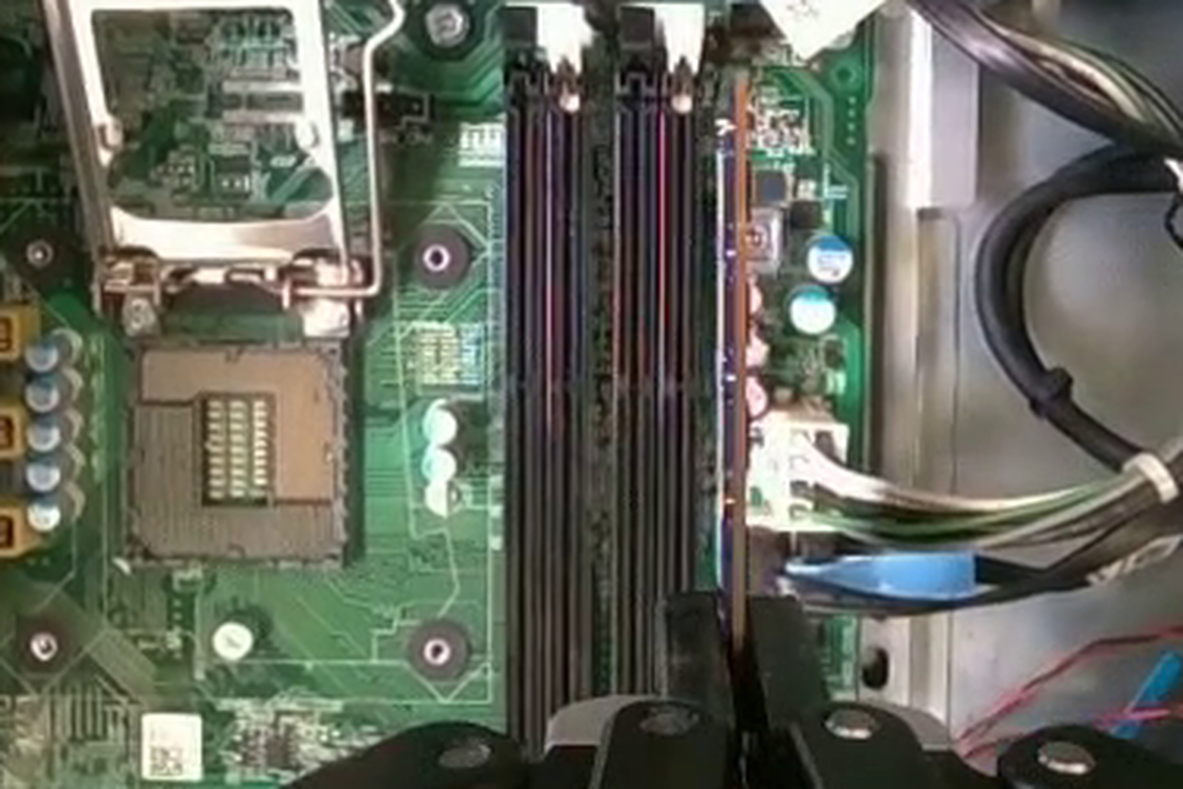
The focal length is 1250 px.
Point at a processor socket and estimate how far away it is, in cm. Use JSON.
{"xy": [234, 438], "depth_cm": 23.4}
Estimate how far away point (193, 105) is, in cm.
23.3
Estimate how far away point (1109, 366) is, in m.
0.249
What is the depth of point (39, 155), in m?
0.233
